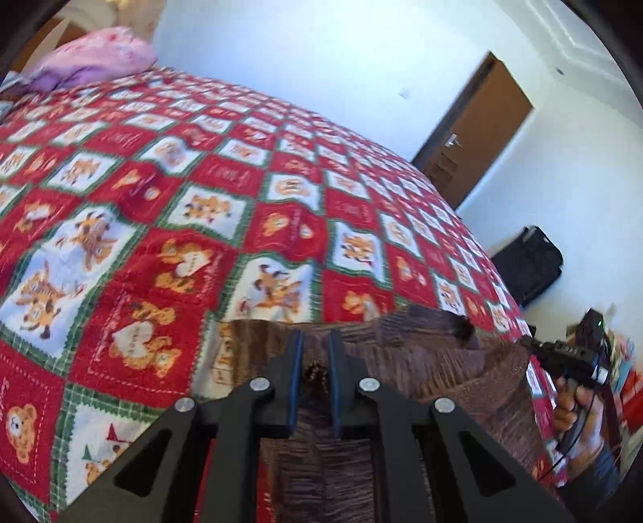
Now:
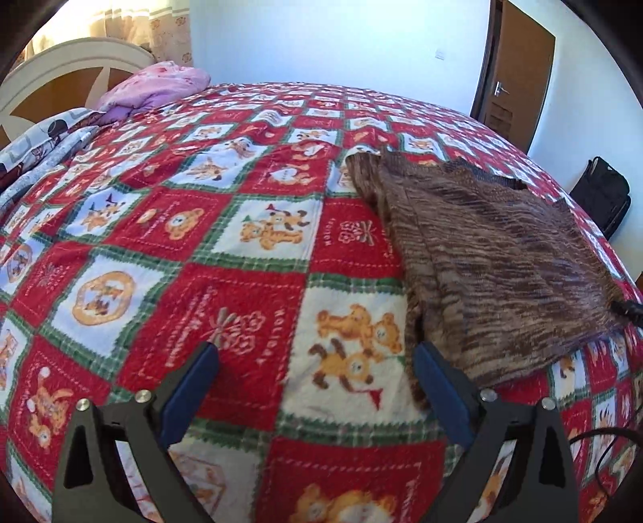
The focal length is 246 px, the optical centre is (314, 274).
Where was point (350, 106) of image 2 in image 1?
[284, 143]
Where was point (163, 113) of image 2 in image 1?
[76, 100]
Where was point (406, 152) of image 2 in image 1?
[334, 268]
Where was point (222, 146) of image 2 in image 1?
[72, 230]
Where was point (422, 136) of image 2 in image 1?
[362, 227]
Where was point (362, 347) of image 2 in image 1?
out of view
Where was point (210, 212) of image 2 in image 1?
[45, 421]
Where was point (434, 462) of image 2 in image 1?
on the gripper
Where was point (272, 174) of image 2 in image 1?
[116, 337]
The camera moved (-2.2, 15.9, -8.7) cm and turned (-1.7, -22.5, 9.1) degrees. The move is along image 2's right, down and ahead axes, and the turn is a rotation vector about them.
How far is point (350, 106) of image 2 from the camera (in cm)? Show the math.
In image 1: (284, 143)
Lens distortion: too large to triangulate
Depth by eye ≈ 53.8 cm
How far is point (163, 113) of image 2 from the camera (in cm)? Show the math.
In image 1: (76, 100)
Lens distortion: too large to triangulate
Depth by eye ≈ 52.2 cm
